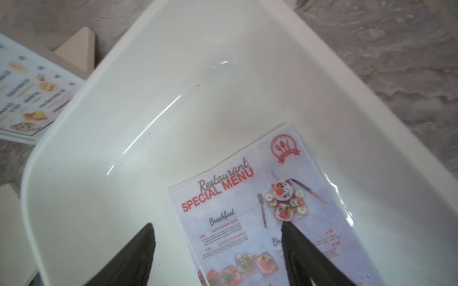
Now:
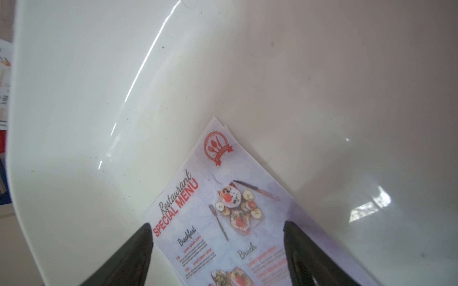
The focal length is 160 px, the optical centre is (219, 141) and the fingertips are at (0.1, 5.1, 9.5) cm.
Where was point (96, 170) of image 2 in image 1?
[105, 174]
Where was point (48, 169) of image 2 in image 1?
[65, 170]
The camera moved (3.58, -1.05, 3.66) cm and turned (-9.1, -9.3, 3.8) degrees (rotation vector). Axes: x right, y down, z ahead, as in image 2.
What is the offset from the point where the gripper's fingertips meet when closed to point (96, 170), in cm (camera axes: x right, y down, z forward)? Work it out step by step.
In image 1: (105, 174)
Lens distortion: small
Without the rotation = (105, 174) rotated by (9.1, 9.3, -3.8) degrees = (144, 152)
Parallax in x = 144 − 96 = 48 px
Pixels from centre = 144 − 219 = -75 px
Depth = (focal length × move right − pixels from centre × move ahead) / parallax = (160 × 3.58 − (-75) × 3.66) / 48 = (572.8 − (-274.5)) / 48 = 847.3 / 48 = 17.7 cm
Right of the camera ≈ -13.7 cm
Down from the camera ≈ 3.0 cm
Offset = (right, down, depth) − fingertips = (-13.7, 3.0, 17.7) − (0.1, 5.1, 9.5) = (-13.8, -2.1, 8.2) cm
Would closing now pinch that exact spot? no
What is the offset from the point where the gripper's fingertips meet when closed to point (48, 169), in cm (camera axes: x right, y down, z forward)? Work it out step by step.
In image 1: (65, 170)
Lens distortion: small
Without the rotation = (65, 170) rotated by (9.1, 9.3, -3.8) degrees = (112, 150)
Parallax in x = 112 − 48 = 64 px
Pixels from centre = 112 − 219 = -107 px
Depth = (focal length × move right − pixels from centre × move ahead) / parallax = (160 × 3.58 − (-107) × 3.66) / 64 = (572.8 − (-391.62)) / 64 = 964.42 / 64 = 15.1 cm
Right of the camera ≈ -16.2 cm
Down from the camera ≈ 2.5 cm
Offset = (right, down, depth) − fingertips = (-16.2, 2.5, 15.1) − (0.1, 5.1, 9.5) = (-16.3, -2.6, 5.6) cm
Would closing now pinch that exact spot? no
